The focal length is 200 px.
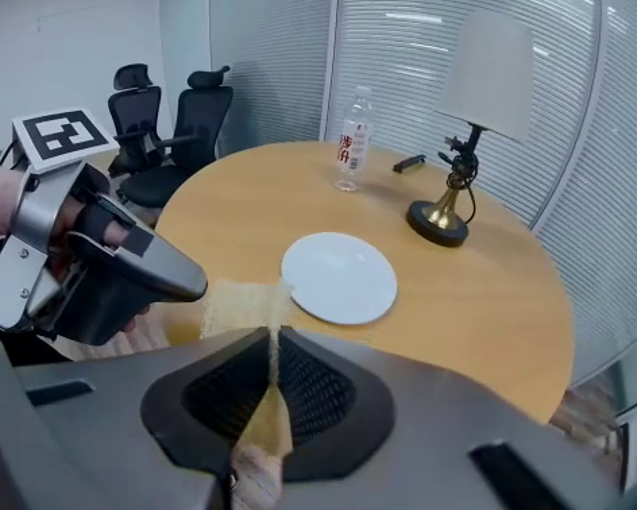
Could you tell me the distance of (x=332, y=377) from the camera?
0.238 feet

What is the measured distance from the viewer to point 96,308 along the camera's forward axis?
95 mm

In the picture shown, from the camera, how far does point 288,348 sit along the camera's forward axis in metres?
0.099

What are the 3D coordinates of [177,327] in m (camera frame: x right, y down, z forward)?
(-0.152, 0.086, 0.190)

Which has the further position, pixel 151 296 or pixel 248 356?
pixel 151 296

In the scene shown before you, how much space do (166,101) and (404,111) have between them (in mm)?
2560

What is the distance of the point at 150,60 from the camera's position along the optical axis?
3.710 ft

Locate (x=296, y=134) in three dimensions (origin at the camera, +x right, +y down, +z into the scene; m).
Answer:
(-0.117, -0.738, 1.113)

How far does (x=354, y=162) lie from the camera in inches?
16.59

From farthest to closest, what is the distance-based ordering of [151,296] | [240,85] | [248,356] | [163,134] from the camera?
[163,134]
[240,85]
[151,296]
[248,356]

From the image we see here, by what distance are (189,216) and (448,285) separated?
1.510 feet

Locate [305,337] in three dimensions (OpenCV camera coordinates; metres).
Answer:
(-0.005, 0.041, 0.099)

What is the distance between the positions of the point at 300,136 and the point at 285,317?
49.14 inches

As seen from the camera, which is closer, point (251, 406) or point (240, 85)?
point (251, 406)

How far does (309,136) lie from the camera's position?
3.539 feet

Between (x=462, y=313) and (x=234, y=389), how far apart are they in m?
0.307

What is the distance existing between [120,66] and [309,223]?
2776 mm

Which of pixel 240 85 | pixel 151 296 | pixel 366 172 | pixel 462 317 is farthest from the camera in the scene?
pixel 240 85

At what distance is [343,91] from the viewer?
0.818 m

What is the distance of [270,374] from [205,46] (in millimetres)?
2091

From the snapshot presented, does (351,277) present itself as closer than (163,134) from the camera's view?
Yes

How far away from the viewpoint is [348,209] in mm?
418

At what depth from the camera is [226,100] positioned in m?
0.948
